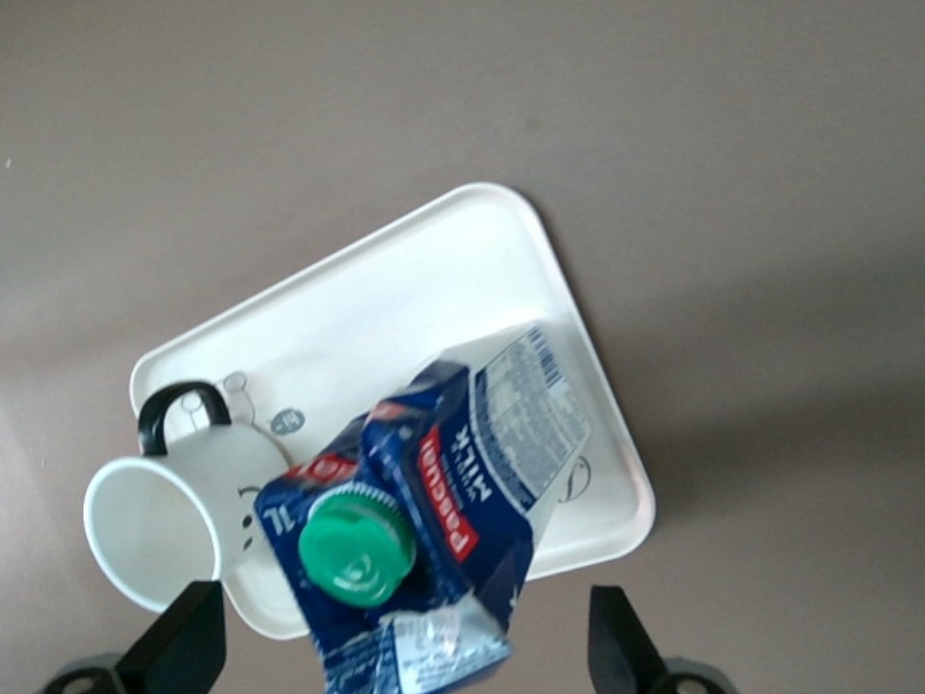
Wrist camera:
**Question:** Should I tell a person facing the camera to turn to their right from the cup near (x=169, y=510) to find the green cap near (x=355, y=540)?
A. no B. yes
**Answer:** A. no

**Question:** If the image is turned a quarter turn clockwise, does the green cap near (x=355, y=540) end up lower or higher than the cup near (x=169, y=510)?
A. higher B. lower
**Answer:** B. lower

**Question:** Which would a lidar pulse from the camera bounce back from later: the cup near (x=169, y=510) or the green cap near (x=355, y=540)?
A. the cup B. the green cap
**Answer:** A. the cup

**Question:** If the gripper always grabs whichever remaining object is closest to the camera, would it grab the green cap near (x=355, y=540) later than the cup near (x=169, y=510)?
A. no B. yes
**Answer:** A. no

